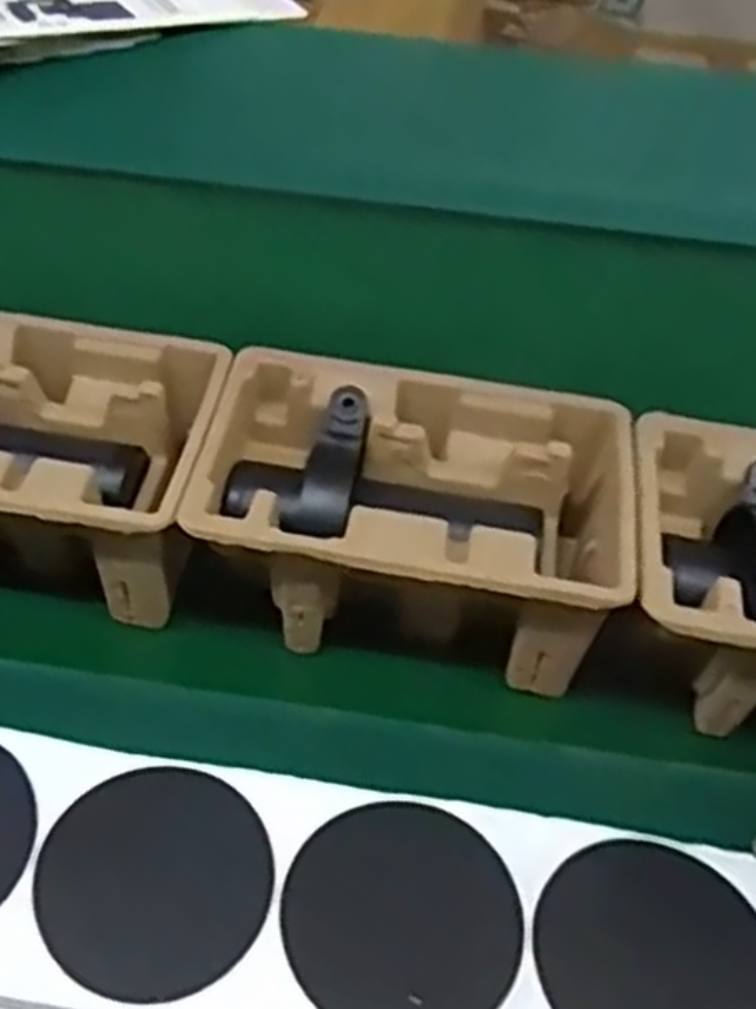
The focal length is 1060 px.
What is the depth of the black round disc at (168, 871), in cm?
43.7
